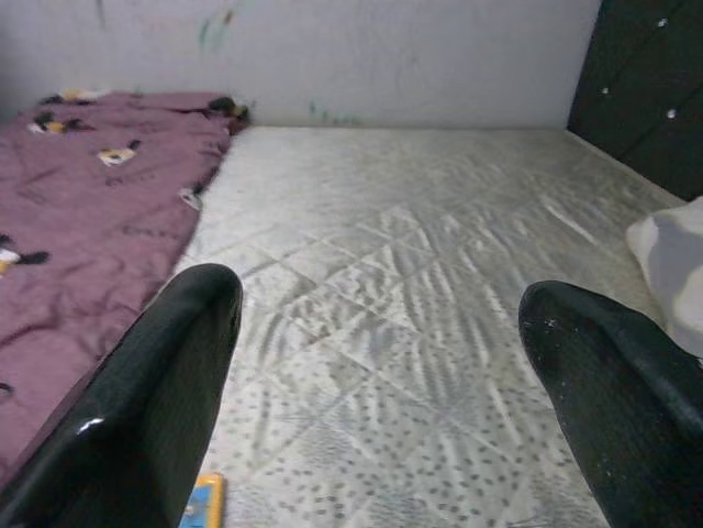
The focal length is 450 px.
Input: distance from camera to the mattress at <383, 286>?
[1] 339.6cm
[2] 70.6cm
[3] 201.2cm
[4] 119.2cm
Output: 2
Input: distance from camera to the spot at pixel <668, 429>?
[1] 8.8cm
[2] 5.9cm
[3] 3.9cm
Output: 2
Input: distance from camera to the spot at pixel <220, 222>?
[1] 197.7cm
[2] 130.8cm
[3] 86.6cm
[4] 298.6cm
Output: 3
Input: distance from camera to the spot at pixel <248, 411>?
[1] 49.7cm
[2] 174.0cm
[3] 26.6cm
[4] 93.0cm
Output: 1
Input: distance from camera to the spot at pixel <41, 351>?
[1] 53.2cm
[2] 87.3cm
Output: 1
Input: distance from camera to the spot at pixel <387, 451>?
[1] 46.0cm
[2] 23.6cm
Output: 1
